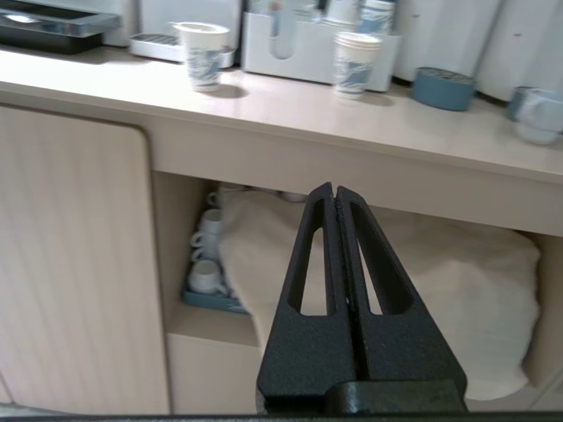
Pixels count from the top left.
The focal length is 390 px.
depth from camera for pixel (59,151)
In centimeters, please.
59.1cm
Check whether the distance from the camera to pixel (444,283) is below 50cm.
no
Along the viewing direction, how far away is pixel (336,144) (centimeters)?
54.1cm
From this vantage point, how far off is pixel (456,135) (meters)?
0.604m
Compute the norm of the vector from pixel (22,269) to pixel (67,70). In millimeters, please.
375mm
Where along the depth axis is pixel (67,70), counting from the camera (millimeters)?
623mm
